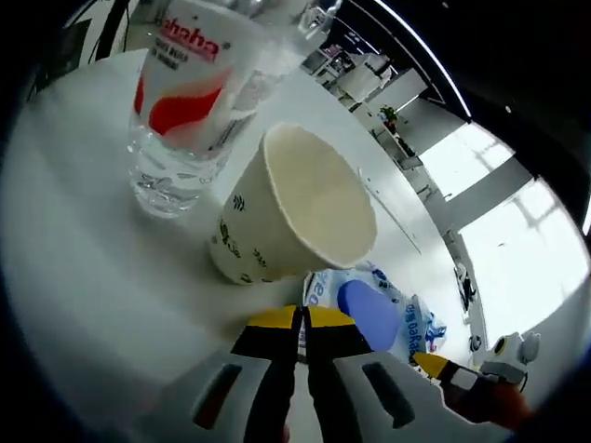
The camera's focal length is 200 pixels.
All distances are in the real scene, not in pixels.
Measured point to point, the spot at (188, 330) and the spot at (217, 217) are 0.078m apart.
Between the spot at (188, 330) and the spot at (217, 217), the lens is nearest to the spot at (188, 330).
The distance between the lens and the spot at (325, 99) is 0.574m.
Of the spot at (234, 176) and the spot at (181, 194), the shallower in depth is the spot at (181, 194).
The spot at (297, 301) lies at roughly 0.140m from the camera.
The spot at (462, 171) is at a depth of 2.571m.
As the crow flies, the spot at (325, 99) to the spot at (297, 301) is 0.653m.
